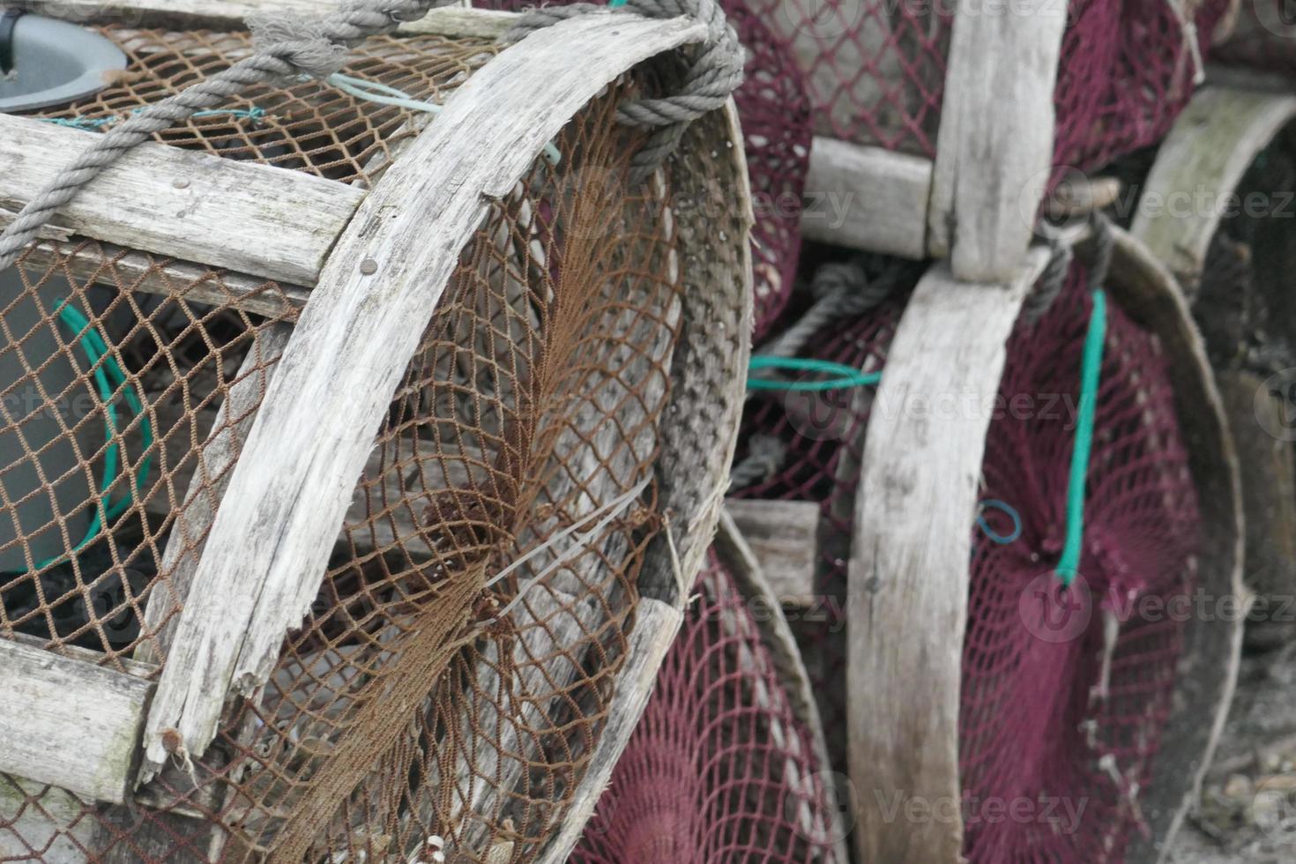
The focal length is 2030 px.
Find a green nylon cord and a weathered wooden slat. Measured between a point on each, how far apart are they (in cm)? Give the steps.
Green nylon cord: pixel (1083, 439), depth ≈ 130.6 cm
Weathered wooden slat: pixel (368, 355), depth ≈ 83.2 cm
Difference across the image ≈ 39.6 cm
Depth difference = 130.6 − 83.2 = 47.4 cm
Distance = √(difference across the image² + depth difference²) = √(39.6² + 47.4²) = 61.8 cm
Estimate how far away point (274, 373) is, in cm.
83.7
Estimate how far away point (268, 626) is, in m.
0.817
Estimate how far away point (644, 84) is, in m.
1.011
